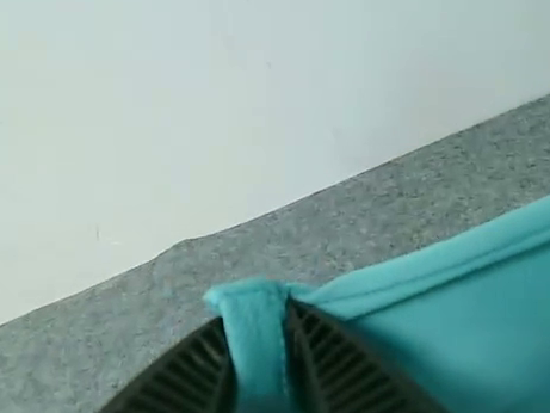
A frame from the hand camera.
Q: Give the 3D distance separating the surface at (81, 220) and the surface at (332, 11).
Options: 0.275m | 0.754m | 0.456m | 0.166m
A: 0.275m
Q: Give the 3D distance separating the surface at (41, 347) and the surface at (49, 314).
Options: 0.079m | 0.345m | 0.038m | 0.165m
A: 0.038m
Q: Give the 3D distance separating the surface at (443, 31) and the surface at (187, 297).
Options: 0.166m | 0.292m
A: 0.292m
Q: i need the depth for the surface at (49, 314)
Options: 0.289m | 0.504m
A: 0.504m
Q: How far does the surface at (187, 297) lie from the point of view of this shot?
Options: 0.447m | 0.278m
A: 0.447m
Q: Which is nearest the camera out of the surface at (81, 220) and the surface at (332, 11)?
Options: the surface at (81, 220) | the surface at (332, 11)
A: the surface at (332, 11)
